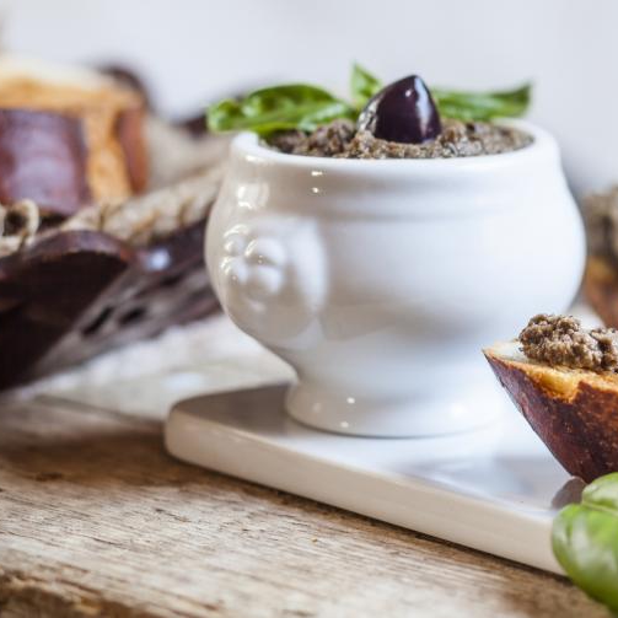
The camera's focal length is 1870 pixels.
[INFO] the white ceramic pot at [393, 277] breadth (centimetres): 6.7
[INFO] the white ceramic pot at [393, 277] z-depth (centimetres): 33.6
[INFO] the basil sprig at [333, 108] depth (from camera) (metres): 0.358
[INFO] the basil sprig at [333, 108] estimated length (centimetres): 6.3
